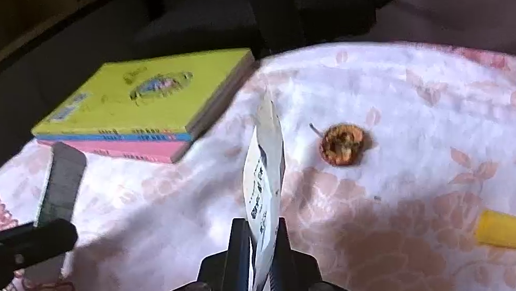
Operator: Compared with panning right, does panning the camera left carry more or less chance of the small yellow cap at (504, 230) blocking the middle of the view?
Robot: less
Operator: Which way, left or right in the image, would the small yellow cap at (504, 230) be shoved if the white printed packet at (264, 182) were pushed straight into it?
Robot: right
